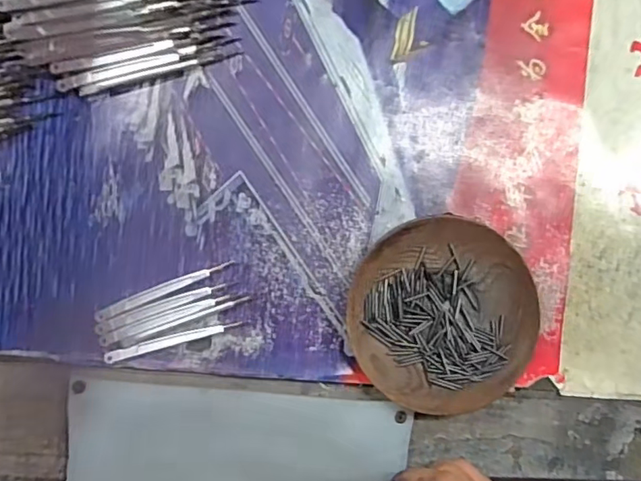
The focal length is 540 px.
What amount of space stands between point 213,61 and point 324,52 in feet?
0.22

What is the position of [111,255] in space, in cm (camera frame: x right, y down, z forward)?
(-12.2, 1.0, 33.0)

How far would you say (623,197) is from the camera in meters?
0.34

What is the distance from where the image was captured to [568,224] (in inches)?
13.42

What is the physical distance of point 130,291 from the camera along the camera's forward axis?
328 millimetres

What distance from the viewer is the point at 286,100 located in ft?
1.11

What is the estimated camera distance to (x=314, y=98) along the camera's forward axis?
1.110 ft

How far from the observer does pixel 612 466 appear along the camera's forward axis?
1.098 ft

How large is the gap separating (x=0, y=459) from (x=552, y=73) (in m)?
0.41

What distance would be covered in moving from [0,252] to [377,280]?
22.0cm

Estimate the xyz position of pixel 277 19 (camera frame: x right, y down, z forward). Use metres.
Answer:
(-0.024, -0.133, 0.339)

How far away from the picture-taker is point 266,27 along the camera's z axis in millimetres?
338

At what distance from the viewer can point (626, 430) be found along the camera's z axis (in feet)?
1.10

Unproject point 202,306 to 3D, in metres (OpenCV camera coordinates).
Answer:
(-0.069, 0.041, 0.327)

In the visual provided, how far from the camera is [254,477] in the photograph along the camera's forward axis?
319mm

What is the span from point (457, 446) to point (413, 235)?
140mm

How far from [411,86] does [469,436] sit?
228mm

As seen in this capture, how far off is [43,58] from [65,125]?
0.121 feet
